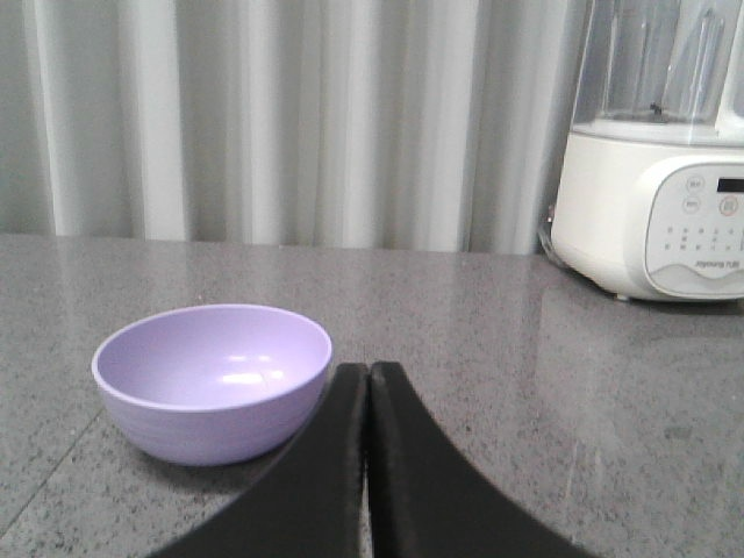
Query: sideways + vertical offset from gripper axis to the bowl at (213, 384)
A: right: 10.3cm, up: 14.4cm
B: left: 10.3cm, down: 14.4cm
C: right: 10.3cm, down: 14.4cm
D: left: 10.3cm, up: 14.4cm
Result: B
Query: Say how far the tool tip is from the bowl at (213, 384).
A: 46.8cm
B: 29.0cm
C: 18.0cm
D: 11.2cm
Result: B
